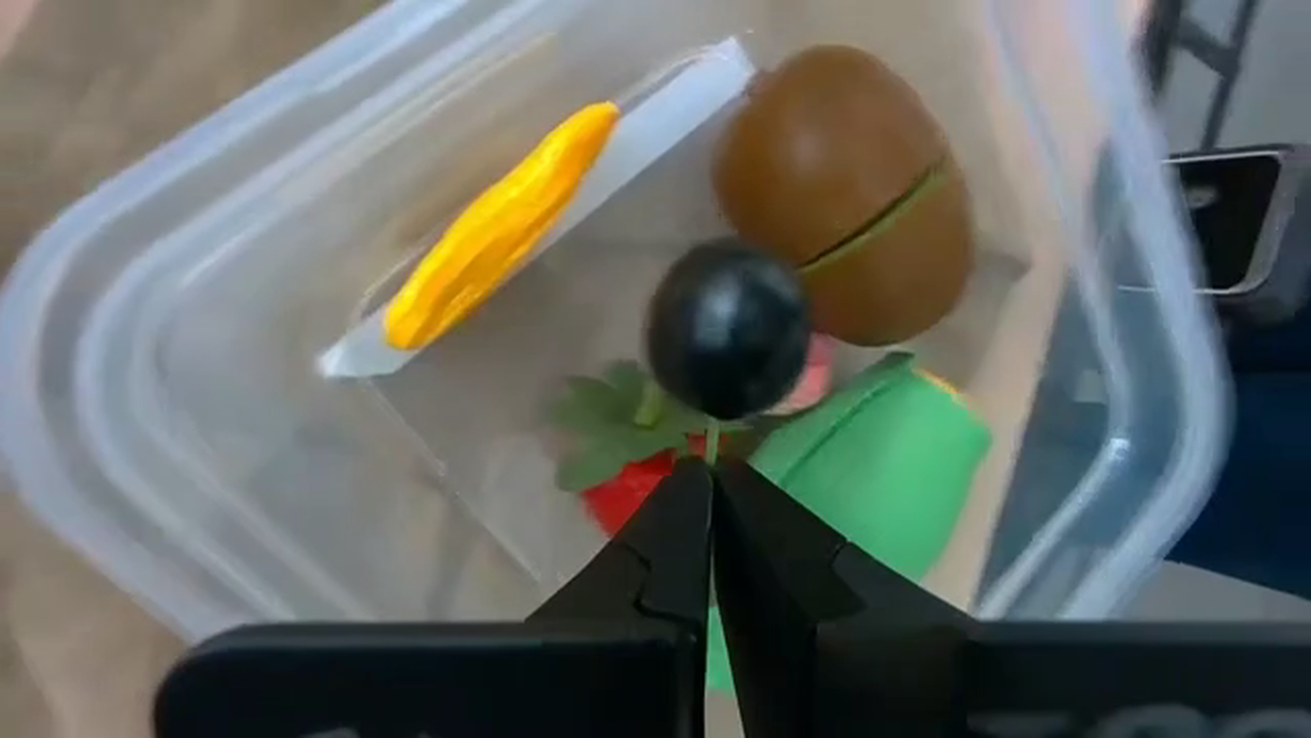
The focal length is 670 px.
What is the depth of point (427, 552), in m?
0.149
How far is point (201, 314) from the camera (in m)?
0.127
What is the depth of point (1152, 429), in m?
0.163
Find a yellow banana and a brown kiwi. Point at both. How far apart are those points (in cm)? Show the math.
Yellow banana: at (502, 224), depth ≈ 13.3 cm
Brown kiwi: at (840, 185), depth ≈ 13.3 cm
Offset across the image ≈ 6.8 cm
Depth offset = 13.3 - 13.3 = 0.0 cm
Straight-line distance = sqrt(offset across the image^2 + depth offset^2) = sqrt(6.8^2 + 0.0^2) = 6.8 cm
